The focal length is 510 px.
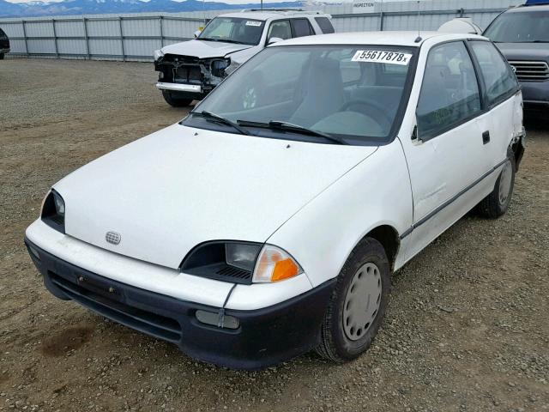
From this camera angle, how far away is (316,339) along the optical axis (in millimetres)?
2318

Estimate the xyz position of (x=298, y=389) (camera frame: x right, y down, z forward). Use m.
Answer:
(0.12, 0.90, 2.48)

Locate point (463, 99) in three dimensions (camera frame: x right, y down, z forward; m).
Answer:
(1.36, -0.77, 3.62)

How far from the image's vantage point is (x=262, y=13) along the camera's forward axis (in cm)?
1095

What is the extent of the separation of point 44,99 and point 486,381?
1161 centimetres

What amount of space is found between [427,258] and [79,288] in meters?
2.54

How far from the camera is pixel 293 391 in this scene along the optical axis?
2.46m

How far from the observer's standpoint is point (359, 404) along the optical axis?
7.81ft

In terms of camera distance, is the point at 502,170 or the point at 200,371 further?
the point at 502,170

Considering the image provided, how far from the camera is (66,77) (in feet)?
53.1

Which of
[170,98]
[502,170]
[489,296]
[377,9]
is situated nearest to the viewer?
[489,296]

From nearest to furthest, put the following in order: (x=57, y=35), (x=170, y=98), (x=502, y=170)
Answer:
1. (x=502, y=170)
2. (x=170, y=98)
3. (x=57, y=35)

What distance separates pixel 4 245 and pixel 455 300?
11.2ft

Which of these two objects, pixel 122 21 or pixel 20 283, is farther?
pixel 122 21

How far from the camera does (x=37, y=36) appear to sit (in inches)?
979

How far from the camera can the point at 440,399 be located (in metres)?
2.41

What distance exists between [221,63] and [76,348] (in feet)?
25.1

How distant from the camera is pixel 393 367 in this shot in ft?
8.64

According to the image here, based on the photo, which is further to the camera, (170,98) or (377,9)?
(377,9)

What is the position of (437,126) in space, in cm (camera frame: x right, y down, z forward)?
(103, -50, 318)

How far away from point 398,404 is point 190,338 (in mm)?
1037

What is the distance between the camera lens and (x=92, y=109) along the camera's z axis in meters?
10.4

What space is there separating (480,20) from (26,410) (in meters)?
18.5
